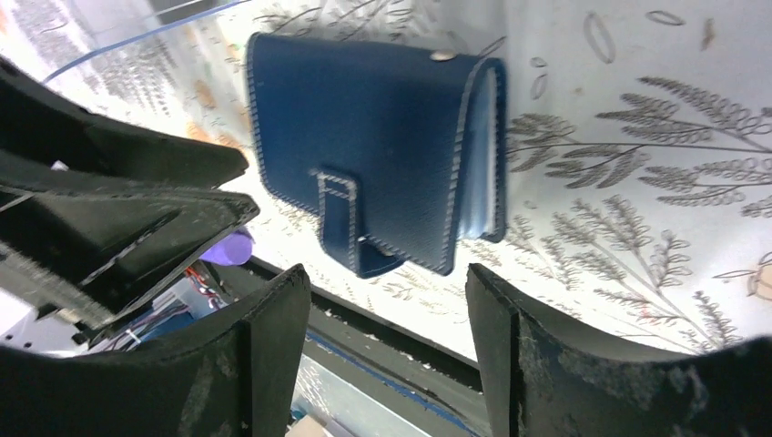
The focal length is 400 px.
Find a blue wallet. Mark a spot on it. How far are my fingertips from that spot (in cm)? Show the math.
Where the fingertips would meet: at (387, 271), depth ≈ 14.9 cm
Blue wallet: at (379, 116), depth ≈ 12.9 cm
Forward = object depth - fingertip depth = 12.9 - 14.9 = -2.0 cm
Right of the fingertips ≈ -0.3 cm
Down from the fingertips ≈ -5.3 cm
Straight-line distance = √(forward² + right² + down²) = √((-2.0)² + (-0.3)² + (-5.3)²) = 5.7 cm
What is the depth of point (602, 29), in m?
0.096
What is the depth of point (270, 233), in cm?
30.5
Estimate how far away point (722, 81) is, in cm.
8.8
